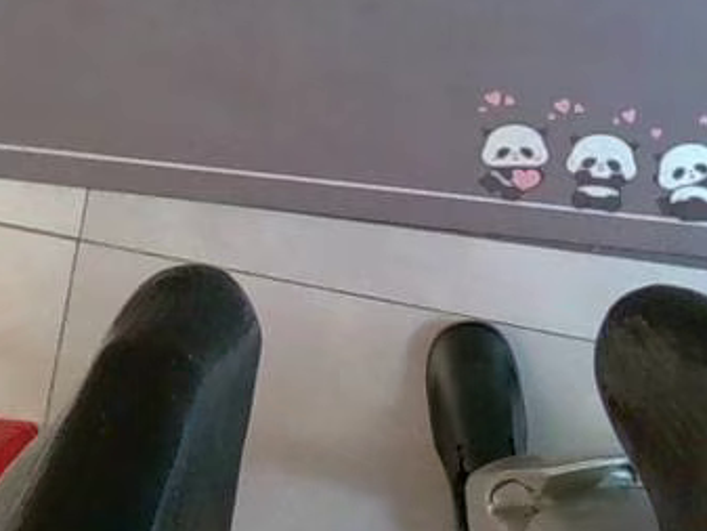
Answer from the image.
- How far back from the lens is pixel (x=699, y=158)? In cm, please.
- Roughly 61.4 cm from the viewpoint.
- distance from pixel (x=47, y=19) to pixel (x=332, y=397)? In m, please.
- Best guess: 0.364 m.
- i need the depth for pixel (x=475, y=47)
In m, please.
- It's 0.628 m away.
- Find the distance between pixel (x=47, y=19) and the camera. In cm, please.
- Roughly 66.5 cm from the viewpoint.
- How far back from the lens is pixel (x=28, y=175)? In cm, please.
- I'd estimate 67.8 cm.
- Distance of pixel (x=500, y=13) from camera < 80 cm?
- yes
